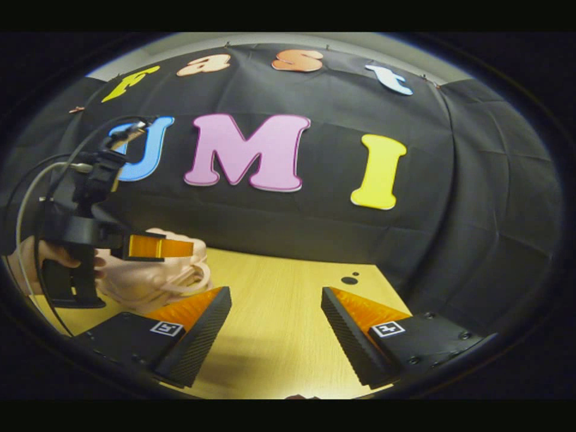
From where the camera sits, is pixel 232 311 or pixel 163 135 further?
pixel 163 135

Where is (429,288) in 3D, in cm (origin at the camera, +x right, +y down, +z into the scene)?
(65.6, 36.3, 63.0)

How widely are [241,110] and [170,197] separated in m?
0.42

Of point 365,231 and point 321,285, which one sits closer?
point 321,285

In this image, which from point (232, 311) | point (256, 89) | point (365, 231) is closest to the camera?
point (232, 311)

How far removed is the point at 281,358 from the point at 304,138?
2.154ft

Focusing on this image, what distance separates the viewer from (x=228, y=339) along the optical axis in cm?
29.9

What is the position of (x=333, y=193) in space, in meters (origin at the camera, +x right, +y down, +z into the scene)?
(0.150, -0.084, 0.607)

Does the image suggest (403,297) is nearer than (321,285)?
No

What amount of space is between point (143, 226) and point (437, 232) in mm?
1286

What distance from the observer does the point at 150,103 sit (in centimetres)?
46.3

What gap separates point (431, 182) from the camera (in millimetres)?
605

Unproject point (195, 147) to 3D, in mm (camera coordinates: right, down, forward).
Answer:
(-305, -261, 545)

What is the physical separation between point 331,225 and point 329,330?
0.39 m

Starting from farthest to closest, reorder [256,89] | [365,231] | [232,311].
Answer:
[365,231] > [256,89] > [232,311]

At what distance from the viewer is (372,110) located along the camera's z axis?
53.6 centimetres

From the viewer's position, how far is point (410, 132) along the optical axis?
556mm

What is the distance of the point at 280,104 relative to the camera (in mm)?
524

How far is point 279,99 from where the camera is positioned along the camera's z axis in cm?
52.0

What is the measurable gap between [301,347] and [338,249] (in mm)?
449

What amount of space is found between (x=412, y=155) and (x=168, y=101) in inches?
37.13

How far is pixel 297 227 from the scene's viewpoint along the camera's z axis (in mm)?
649

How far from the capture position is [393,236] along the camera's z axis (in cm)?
66.7
